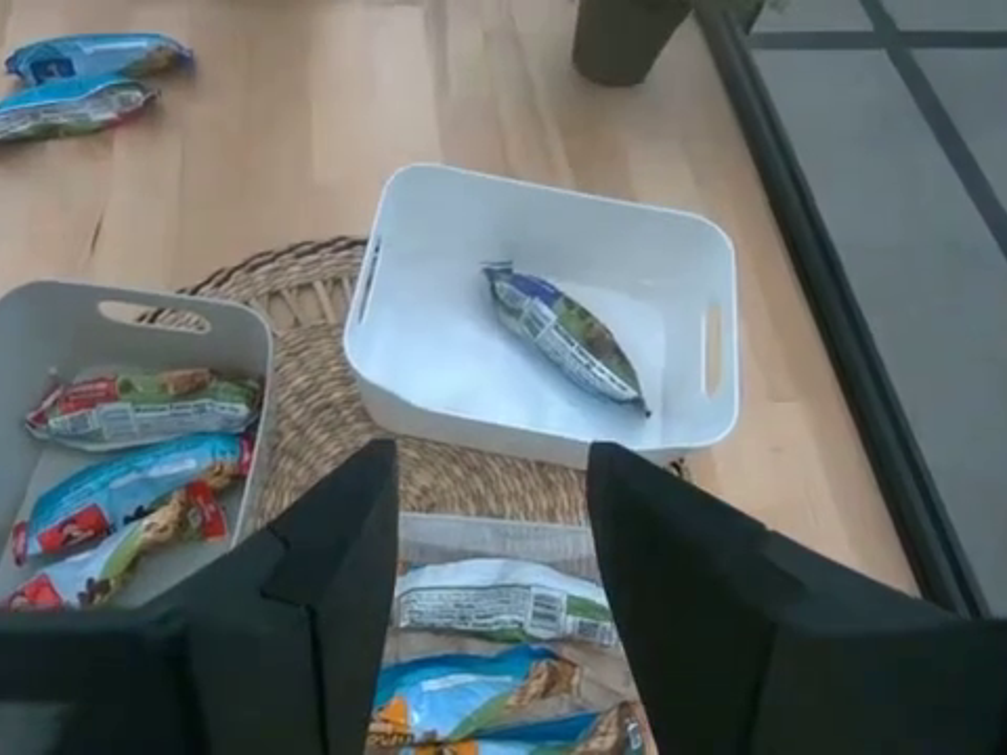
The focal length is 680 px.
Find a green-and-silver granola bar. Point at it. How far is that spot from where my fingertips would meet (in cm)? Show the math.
Where the fingertips would meet: at (493, 492), depth ≈ 10.9 cm
Green-and-silver granola bar: at (565, 334), depth ≈ 41.2 cm
Ahead = object depth − fingertip depth = 41.2 − 10.9 = 30.3 cm
Right of the fingertips ≈ 7.3 cm
Down from the fingertips ≈ -4.4 cm
Distance = √(ahead² + right² + down²) = √(30.3² + 7.3² + (-4.4)²) = 31.5 cm
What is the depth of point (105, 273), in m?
0.437
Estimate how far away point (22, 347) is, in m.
0.346
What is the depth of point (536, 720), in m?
0.318
